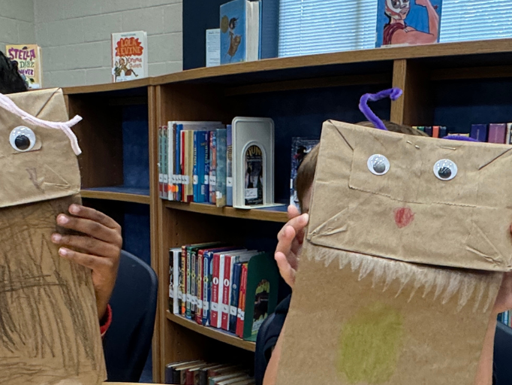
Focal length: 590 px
> Which object, the bookshelf shelf at 232,211 or pixel 384,147, has more distance to the camera? Use a full sentence.
Between the bookshelf shelf at 232,211 and pixel 384,147, the more distant from the lens is the bookshelf shelf at 232,211.
> For this image, is pixel 10,253 less than 0.3 m away from the camera?
no
> What distance is pixel 74,31 from the camera at? A rough figure will do. Use a full sentence.
By my estimate, pixel 74,31 is 3.5 m from the camera.
> Pixel 74,4 is how far from the camera? A rough figure will do. Use a full sentence.
Pixel 74,4 has a depth from the camera of 3.5 m.
> How long would a straight line from pixel 384,147 to the bookshelf shelf at 232,211 be? A rough figure will do. Use a full sentence.
In the real scene, pixel 384,147 and the bookshelf shelf at 232,211 are separated by 0.9 m, point to point.
